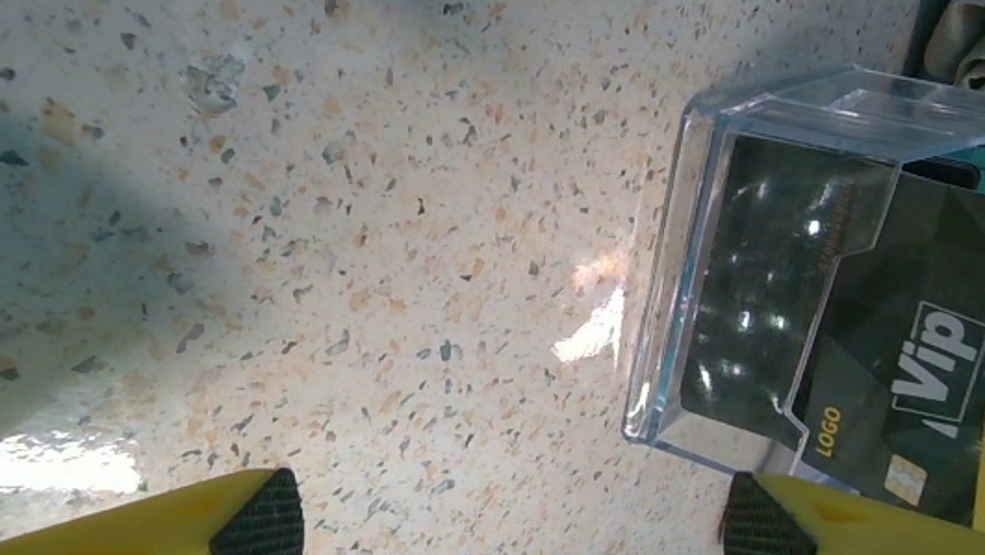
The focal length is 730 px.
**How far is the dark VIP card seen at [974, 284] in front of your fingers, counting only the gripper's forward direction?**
66 millimeters or so.

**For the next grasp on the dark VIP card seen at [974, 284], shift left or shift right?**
Should be right.

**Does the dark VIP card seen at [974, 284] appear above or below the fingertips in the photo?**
The dark VIP card seen at [974, 284] appears above the fingertips in the photo.

